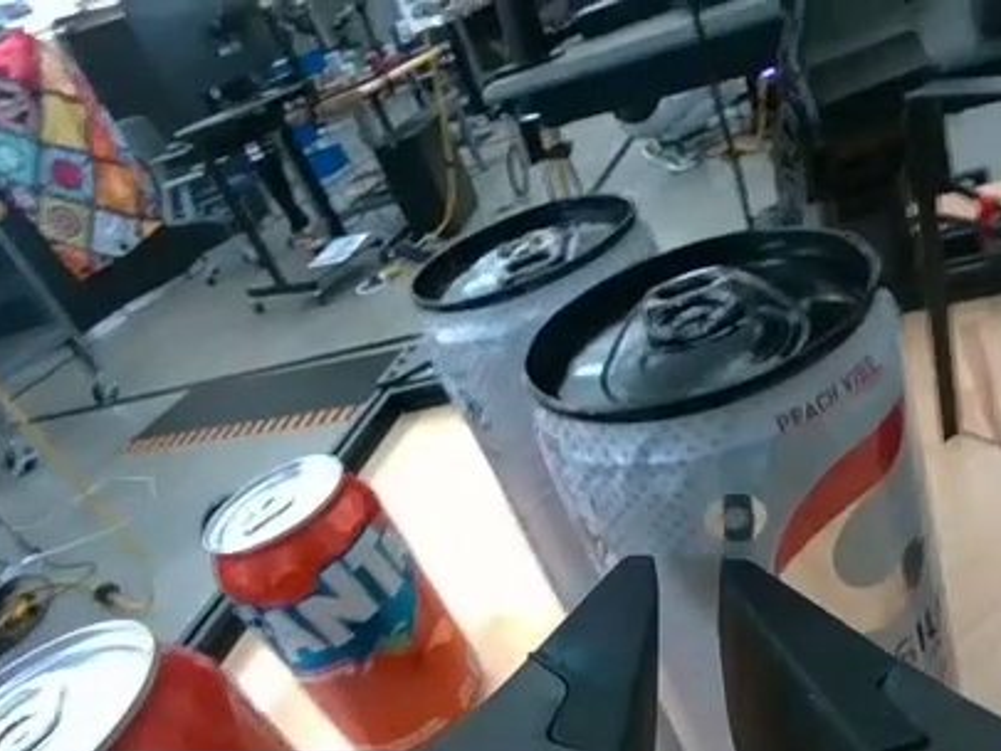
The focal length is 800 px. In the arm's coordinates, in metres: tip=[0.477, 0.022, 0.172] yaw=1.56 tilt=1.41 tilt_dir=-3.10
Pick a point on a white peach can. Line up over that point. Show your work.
White peach can: at (745, 495)
Going straight down, the gripper lands at: (688, 591)
Error right in the image ≈ 0.011 m
Error up in the image ≈ 0.004 m
Image right, in the arm's axes = (cos(yaw), sin(yaw)) = (cos(1.56), sin(1.56)) = (0.011, 1.000)
Image up, in the arm's axes = (-sin(yaw), cos(yaw)) = (-1.000, 0.011)
Move = error right · image right + error up · image up = 0.011 · (0.011, 1.000) + 0.004 · (-1.000, 0.011) = (-0.004, 0.011) m
Goal = tip + move = (0.477, 0.022) + (-0.004, 0.011) = (0.473, 0.033) m
Distance to move = √((-0.004)² + 0.011²) = 0.012 m
Lined up to begin with (within 0.02 m)? 0.012 < 0.02, so yes
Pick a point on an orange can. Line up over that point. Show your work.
Orange can: at (322, 594)
Going straight down, the gripper lands at: (688, 591)
Error right in the image ≈ -0.143 m
Error up in the image ≈ 0.136 m
Image right, in the arm's axes = (cos(yaw), sin(yaw)) = (cos(1.56), sin(1.56)) = (0.011, 1.000)
Image up, in the arm's axes = (-sin(yaw), cos(yaw)) = (-1.000, 0.011)
Move = error right · image right + error up · image up = -0.143 · (0.011, 1.000) + 0.136 · (-1.000, 0.011) = (-0.138, -0.142) m
Goal = tip + move = (0.477, 0.022) + (-0.138, -0.142) = (0.339, -0.120) m
Distance to move = √((-0.138)² + (-0.142)²) = 0.198 m
Lined up to begin with (within 0.02 m)? 0.198 ≥ 0.02, so no
